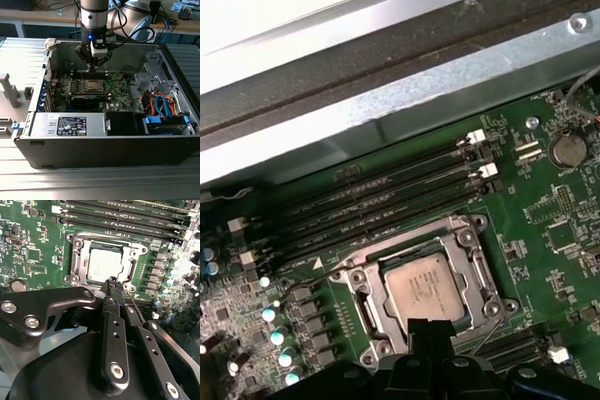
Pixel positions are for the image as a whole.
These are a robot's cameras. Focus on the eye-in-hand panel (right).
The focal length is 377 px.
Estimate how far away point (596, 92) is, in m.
0.250
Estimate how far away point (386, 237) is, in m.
0.230
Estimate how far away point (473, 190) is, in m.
0.229
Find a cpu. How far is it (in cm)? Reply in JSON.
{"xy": [426, 288], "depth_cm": 22.3}
